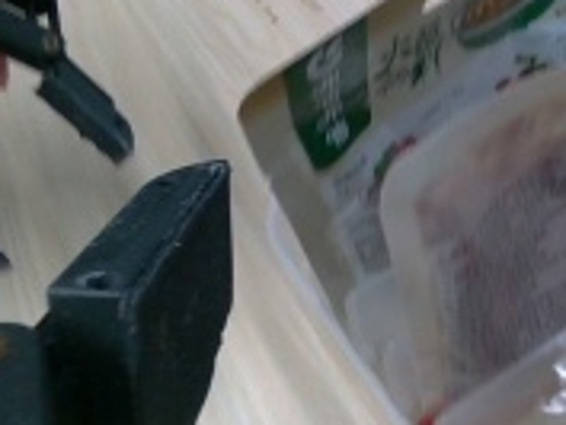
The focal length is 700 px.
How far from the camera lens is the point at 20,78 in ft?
1.415

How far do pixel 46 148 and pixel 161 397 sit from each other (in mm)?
343

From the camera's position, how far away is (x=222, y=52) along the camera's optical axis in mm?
409

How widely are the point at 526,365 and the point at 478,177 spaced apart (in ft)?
0.314

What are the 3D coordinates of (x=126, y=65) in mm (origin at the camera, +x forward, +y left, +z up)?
(419, 91, 87)

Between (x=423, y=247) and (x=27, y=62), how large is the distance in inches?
6.51

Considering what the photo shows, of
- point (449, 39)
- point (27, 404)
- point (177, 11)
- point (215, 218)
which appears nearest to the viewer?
point (27, 404)

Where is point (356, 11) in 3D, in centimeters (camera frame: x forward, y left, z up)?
(40.6, -4.4, 12.0)

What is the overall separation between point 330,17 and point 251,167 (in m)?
0.115

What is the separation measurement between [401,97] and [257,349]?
0.557ft

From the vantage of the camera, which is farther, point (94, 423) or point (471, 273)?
point (471, 273)

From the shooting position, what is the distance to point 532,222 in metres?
0.177

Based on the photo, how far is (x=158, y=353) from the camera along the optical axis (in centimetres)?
7.5

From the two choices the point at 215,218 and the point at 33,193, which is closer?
the point at 215,218

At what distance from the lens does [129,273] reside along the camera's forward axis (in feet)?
0.234

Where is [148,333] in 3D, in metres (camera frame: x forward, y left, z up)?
(0.072, 0.013, -0.012)

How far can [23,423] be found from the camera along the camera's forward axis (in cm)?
6.0

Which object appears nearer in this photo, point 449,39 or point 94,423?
point 94,423

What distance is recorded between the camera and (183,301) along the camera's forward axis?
8.1cm

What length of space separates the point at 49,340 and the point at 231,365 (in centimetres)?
23.7

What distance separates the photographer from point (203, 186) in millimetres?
91

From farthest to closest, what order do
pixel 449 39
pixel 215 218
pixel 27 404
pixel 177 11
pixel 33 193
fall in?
pixel 177 11 → pixel 33 193 → pixel 449 39 → pixel 215 218 → pixel 27 404

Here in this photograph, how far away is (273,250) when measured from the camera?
0.328 metres
